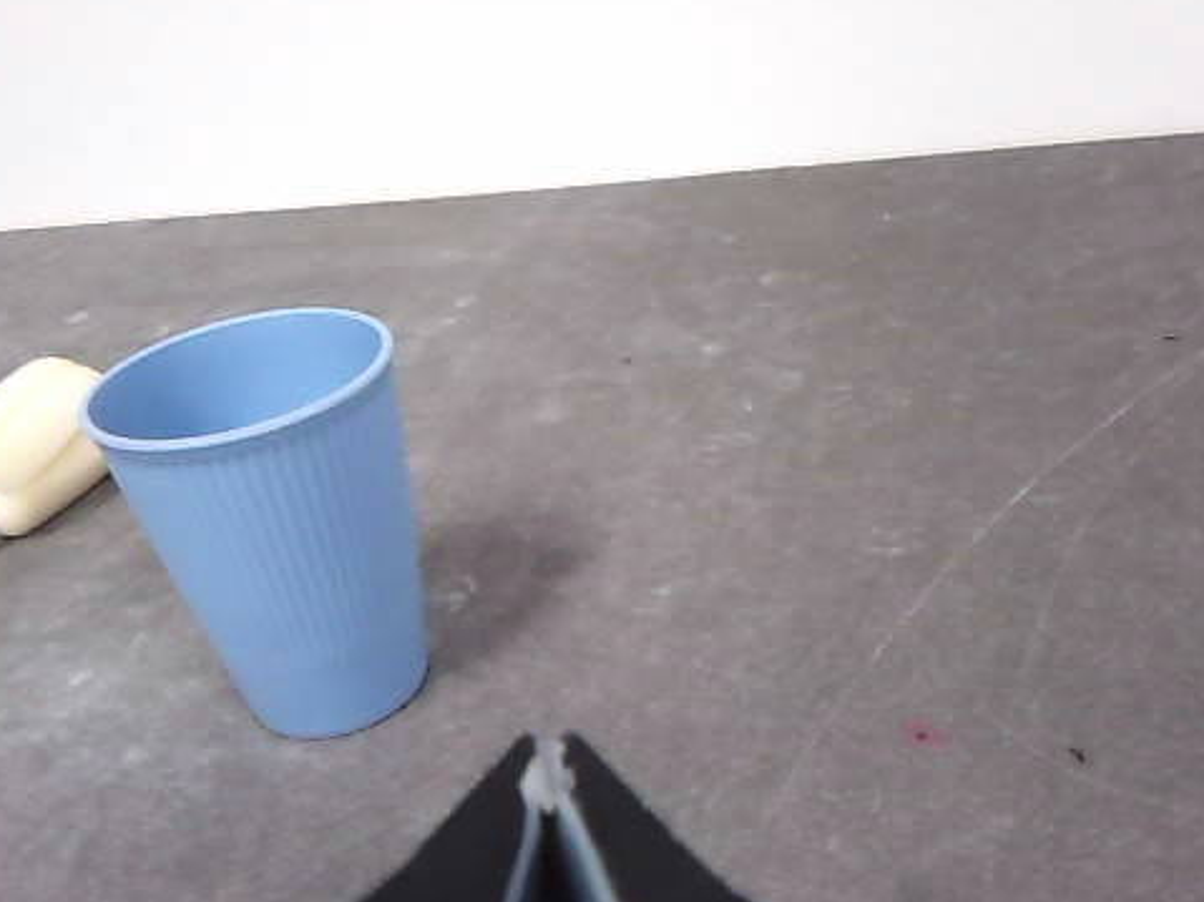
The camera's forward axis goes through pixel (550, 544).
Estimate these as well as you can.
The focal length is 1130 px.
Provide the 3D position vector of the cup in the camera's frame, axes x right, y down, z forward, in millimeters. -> -68, -25, 254
